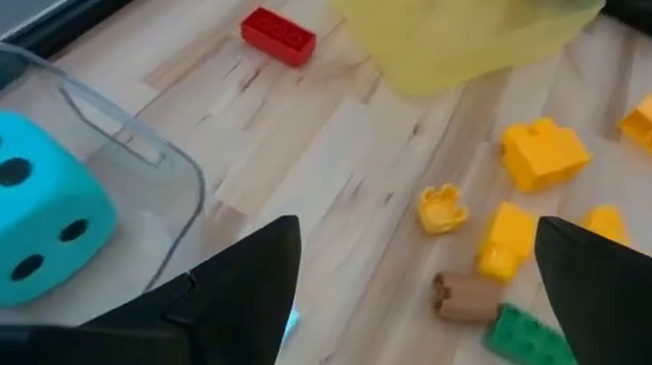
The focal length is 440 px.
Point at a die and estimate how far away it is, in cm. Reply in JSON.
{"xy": [34, 212], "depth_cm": 22.1}
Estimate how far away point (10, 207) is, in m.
0.217
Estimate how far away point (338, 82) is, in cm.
41.7
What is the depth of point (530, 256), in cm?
35.8
